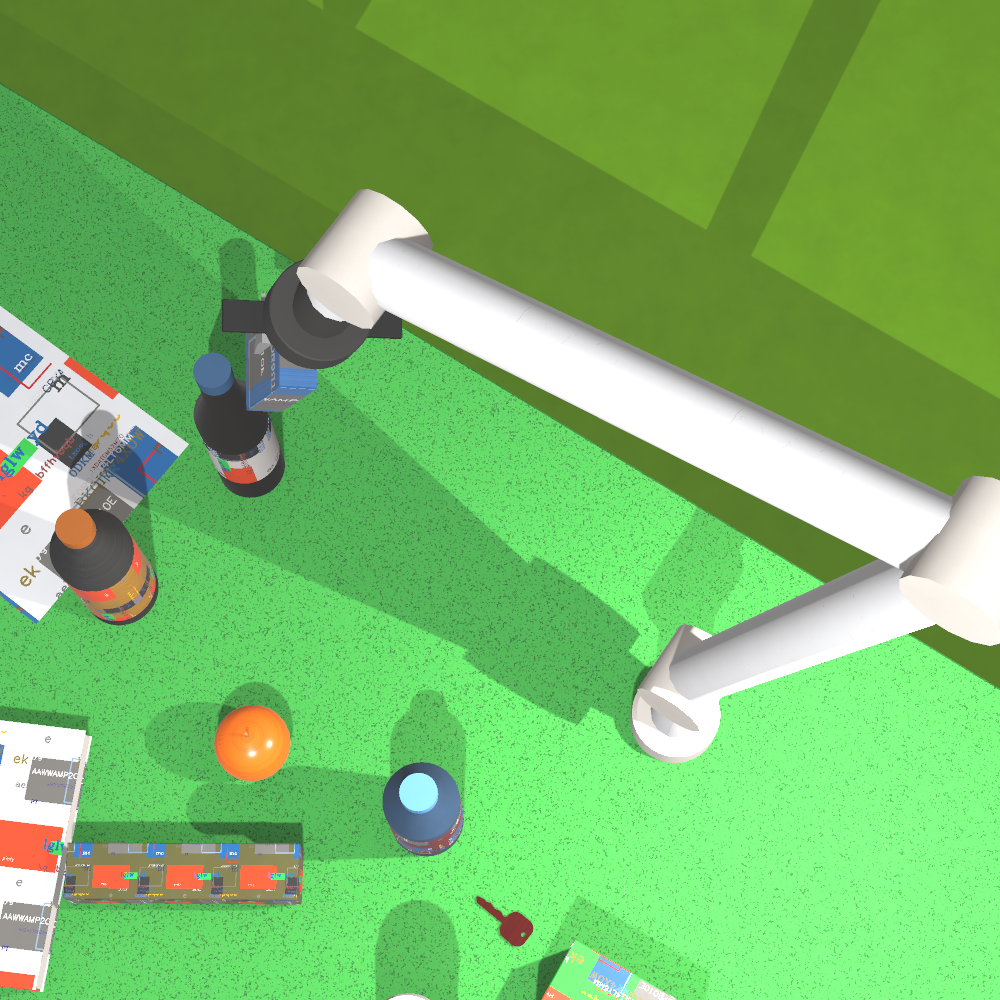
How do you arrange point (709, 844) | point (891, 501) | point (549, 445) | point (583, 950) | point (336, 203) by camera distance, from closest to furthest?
point (891, 501) → point (583, 950) → point (709, 844) → point (549, 445) → point (336, 203)

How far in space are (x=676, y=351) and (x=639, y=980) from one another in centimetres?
141.0

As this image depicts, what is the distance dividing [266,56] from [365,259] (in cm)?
191.4

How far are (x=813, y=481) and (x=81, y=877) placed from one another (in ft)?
2.789

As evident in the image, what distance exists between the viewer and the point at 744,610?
166.9 centimetres

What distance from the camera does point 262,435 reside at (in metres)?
1.596

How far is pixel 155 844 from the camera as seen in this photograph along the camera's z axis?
1.574 metres

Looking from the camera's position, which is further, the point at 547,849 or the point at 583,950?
the point at 547,849

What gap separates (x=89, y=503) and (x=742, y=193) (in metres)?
1.433

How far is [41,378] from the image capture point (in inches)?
68.70

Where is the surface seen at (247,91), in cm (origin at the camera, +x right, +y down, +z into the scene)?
(-38.7, -62.7, 291.2)

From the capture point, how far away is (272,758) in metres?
1.585

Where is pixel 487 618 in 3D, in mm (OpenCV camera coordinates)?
(-11, 104, 1670)

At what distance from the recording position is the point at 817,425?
2.731 meters

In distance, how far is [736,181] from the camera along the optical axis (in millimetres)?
2854

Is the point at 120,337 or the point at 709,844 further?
the point at 120,337

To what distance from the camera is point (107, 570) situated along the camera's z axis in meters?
1.543
